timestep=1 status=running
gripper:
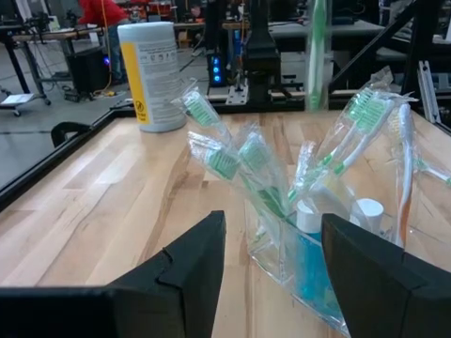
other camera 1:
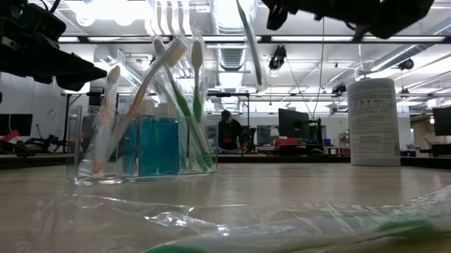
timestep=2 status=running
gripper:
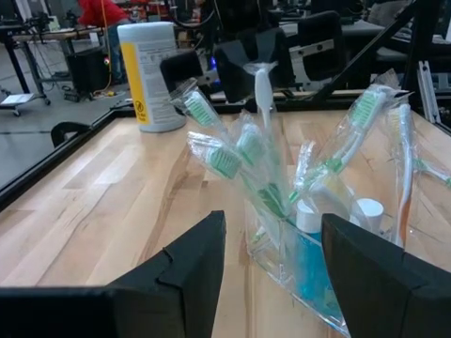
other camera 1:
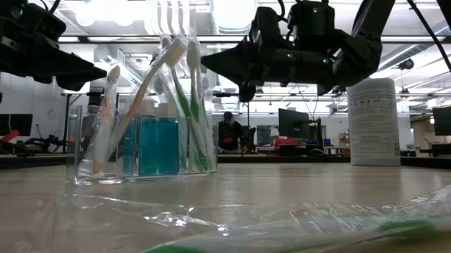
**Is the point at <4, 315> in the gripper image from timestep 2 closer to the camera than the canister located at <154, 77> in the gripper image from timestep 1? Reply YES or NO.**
YES.

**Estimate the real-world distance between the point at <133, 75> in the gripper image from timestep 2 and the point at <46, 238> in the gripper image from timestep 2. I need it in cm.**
31.9 centimeters.

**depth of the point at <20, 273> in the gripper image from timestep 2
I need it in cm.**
28.7 centimeters.

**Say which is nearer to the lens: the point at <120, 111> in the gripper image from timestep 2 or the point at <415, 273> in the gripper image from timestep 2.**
The point at <415, 273> in the gripper image from timestep 2.

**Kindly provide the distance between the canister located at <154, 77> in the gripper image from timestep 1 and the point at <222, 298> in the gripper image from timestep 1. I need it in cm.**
39.2 centimeters.

